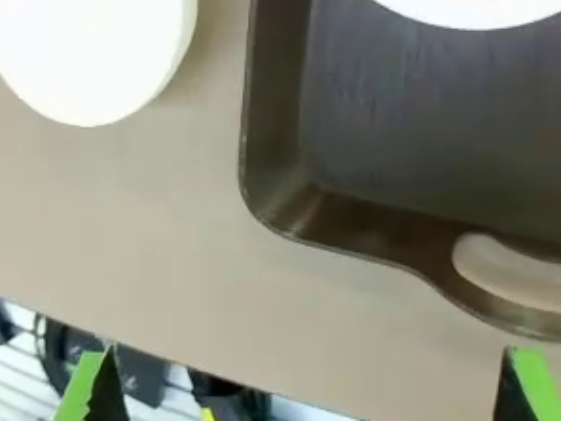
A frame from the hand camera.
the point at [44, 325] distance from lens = 62.4 cm
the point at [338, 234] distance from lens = 31.0 cm
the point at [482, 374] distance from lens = 33.4 cm
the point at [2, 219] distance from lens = 41.4 cm
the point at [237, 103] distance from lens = 32.7 cm
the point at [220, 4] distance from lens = 31.1 cm
